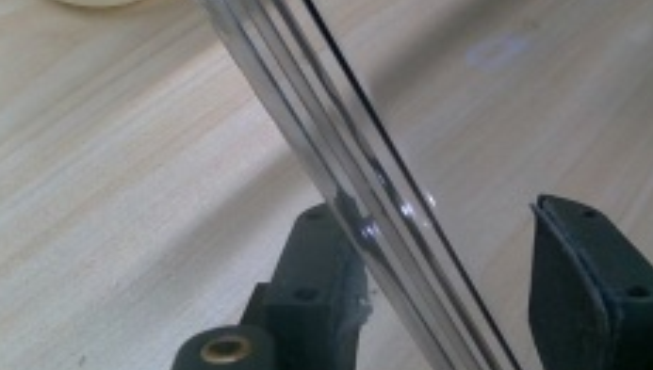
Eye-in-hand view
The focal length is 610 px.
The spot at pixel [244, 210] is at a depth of 16.6 cm.
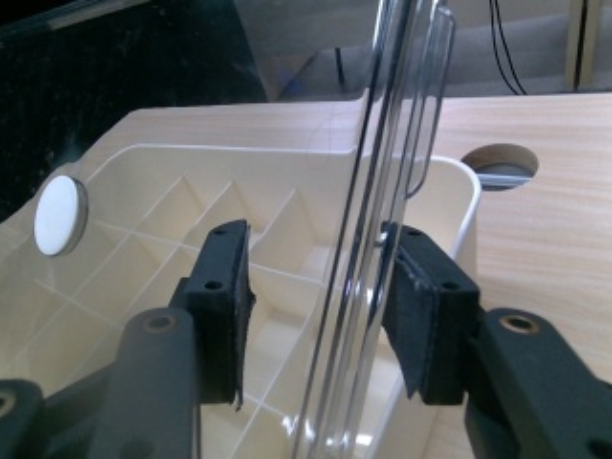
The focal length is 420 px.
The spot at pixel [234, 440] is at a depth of 21.2 cm.
